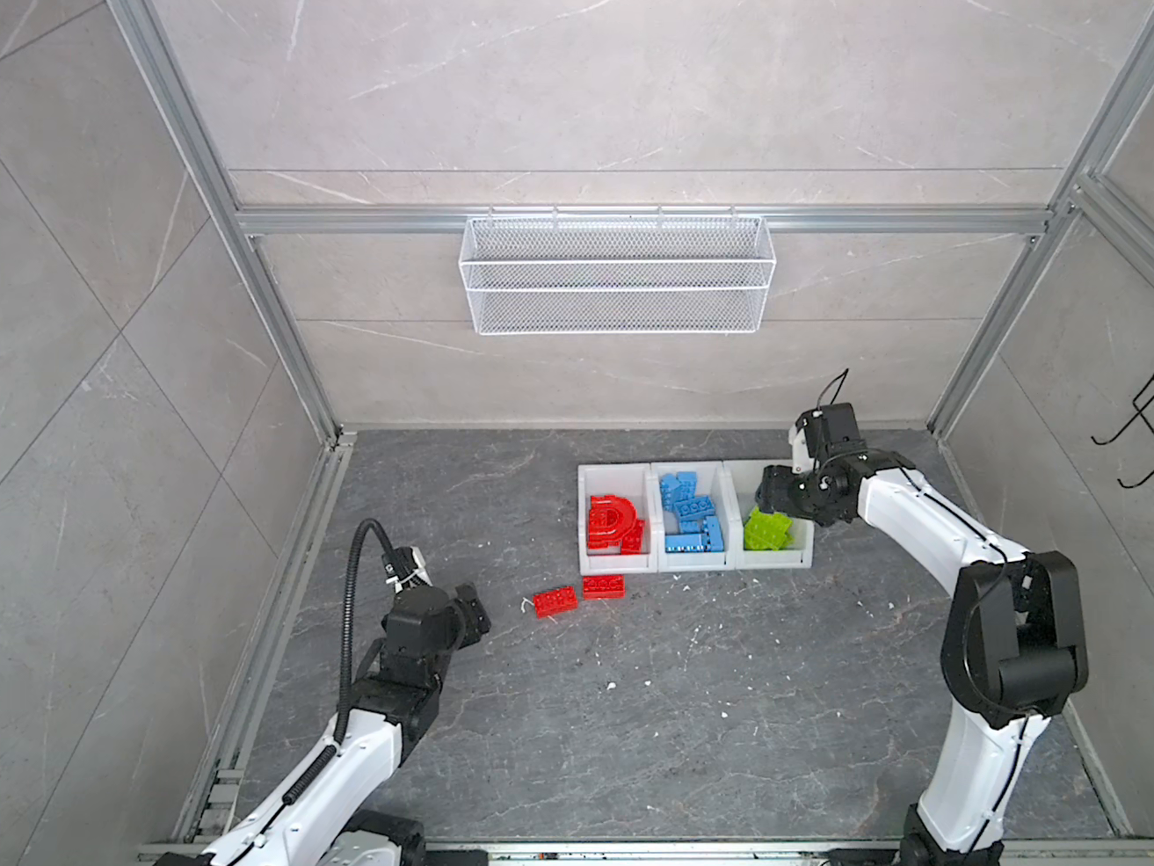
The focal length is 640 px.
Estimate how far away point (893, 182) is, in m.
0.91
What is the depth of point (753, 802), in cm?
81.4
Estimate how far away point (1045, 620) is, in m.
0.55
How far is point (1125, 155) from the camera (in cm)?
84.6
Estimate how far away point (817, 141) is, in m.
0.87
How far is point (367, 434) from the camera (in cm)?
123.0
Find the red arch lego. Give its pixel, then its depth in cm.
(613, 522), 103.5 cm
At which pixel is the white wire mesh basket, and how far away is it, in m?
(568, 266), 0.925 m
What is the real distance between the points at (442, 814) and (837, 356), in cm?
95.6
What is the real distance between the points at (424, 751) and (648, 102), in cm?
89.8
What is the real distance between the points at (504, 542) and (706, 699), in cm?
40.4
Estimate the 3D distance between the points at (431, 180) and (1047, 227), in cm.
89.7
